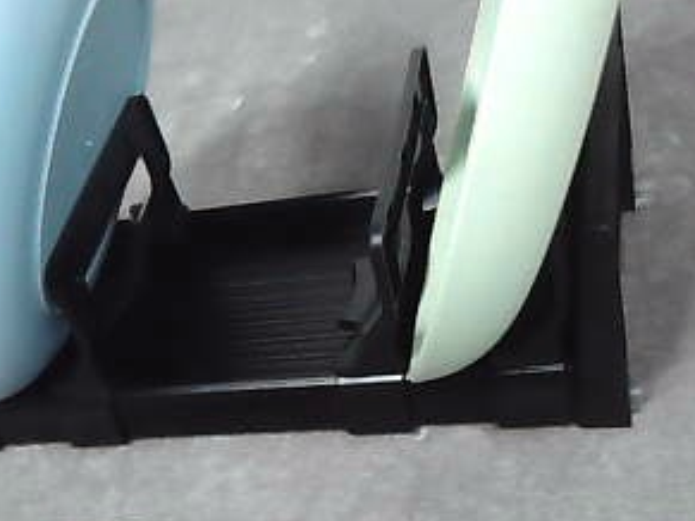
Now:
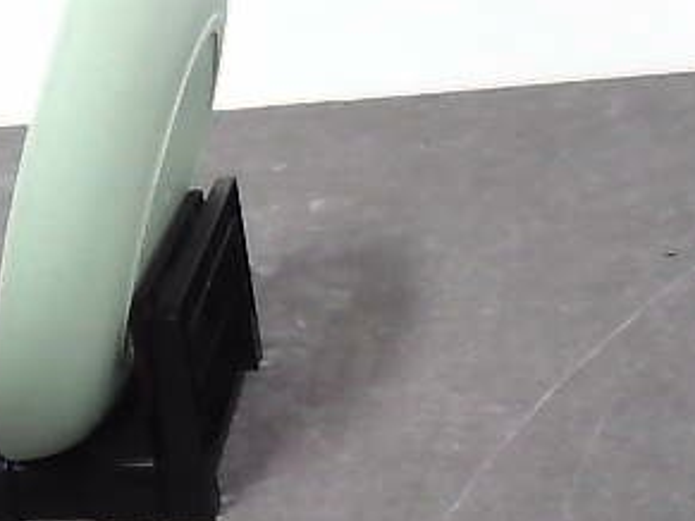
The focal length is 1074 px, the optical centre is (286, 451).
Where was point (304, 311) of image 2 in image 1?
[675, 121]
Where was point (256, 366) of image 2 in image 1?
[633, 206]
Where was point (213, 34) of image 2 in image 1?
out of view
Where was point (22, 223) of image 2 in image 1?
[473, 183]
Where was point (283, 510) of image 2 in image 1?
out of view
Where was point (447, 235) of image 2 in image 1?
out of view
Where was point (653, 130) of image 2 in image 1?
out of view
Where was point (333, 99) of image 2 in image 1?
out of view
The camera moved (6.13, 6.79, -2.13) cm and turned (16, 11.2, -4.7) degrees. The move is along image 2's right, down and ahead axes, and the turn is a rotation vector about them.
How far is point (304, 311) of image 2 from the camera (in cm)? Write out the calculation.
Same point in image 1: (675, 121)
Lens distortion: small
Corrected for the turn = (675, 121) rotated by (-16, -11.2, 4.7) degrees = (451, 461)
Shift in y = 461 - 311 = 150 px
Pixels from centre = 461 - 451 = 10 px
Depth = (focal length * move down - pixels from centre * move ahead) / shift = (1074 * 6.79 - 10 * (-2.13)) / 150 = (7292.46 - (-21.3)) / 150 = 7313.76 / 150 = 48.8 cm
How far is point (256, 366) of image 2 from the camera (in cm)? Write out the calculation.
Same point in image 1: (633, 206)
Lens distortion: small
Corrected for the turn = (633, 206) rotated by (-16, -11.2, 4.7) degrees = (412, 533)
Shift in y = 533 - 366 = 167 px
Pixels from centre = 533 - 451 = 82 px
Depth = (focal length * move down - pixels from centre * move ahead) / shift = (1074 * 6.79 - 82 * (-2.13)) / 167 = (7292.46 - (-174.66)) / 167 = 7467.12 / 167 = 44.7 cm
